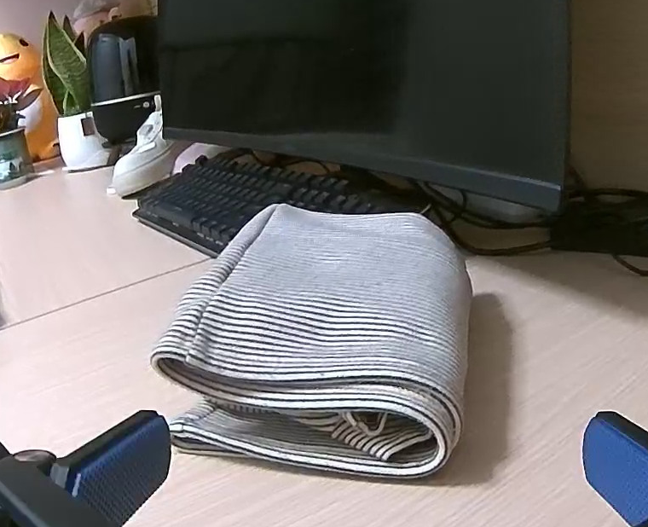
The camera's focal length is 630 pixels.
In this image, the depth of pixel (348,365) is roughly 335 millimeters.
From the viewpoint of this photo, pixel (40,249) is 790 millimeters away.
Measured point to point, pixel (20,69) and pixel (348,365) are 1398 millimeters apart.
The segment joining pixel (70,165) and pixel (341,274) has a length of 1028 millimeters.
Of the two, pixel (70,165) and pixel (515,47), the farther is pixel (70,165).
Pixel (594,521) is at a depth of 265 millimeters.
